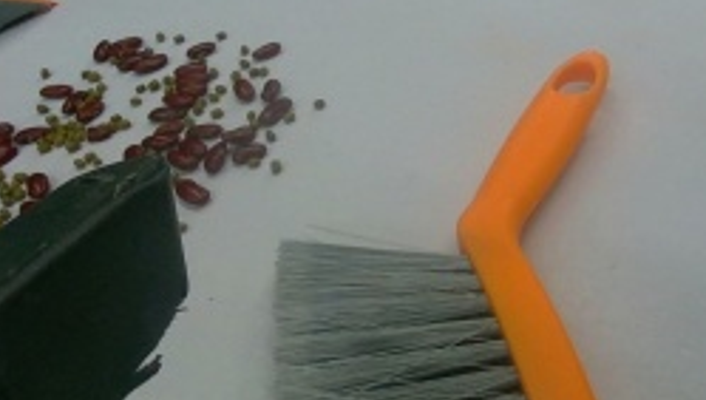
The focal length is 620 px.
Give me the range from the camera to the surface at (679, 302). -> 17.3 centimeters
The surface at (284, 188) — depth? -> 24.2 centimeters
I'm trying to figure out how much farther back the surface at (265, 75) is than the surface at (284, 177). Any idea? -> 5.5 centimeters
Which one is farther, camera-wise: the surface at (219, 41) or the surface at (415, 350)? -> The surface at (219, 41)
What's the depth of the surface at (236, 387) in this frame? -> 18.5 centimeters
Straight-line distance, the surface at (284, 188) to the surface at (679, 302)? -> 14.5 centimeters
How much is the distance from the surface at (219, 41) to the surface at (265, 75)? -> 4.9 centimeters
